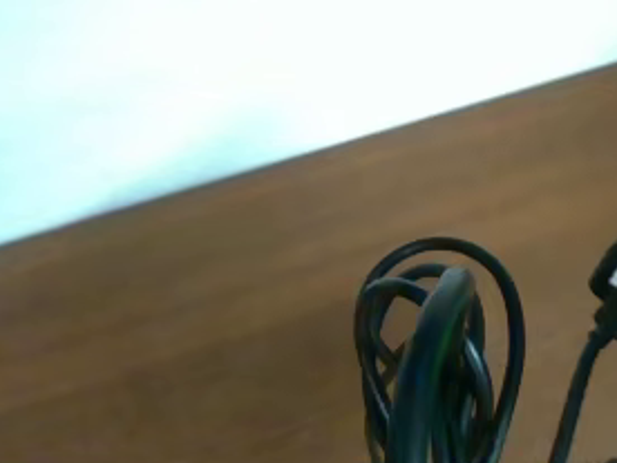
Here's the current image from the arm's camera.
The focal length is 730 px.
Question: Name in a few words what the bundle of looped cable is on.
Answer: a brown, wood-like surface

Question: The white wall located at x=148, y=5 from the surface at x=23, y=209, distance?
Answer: 0.231m

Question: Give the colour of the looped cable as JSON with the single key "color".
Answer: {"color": "black"}

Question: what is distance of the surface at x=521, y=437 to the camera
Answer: 0.511m

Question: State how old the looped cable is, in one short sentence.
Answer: I can't tell the cable's age from the photo.

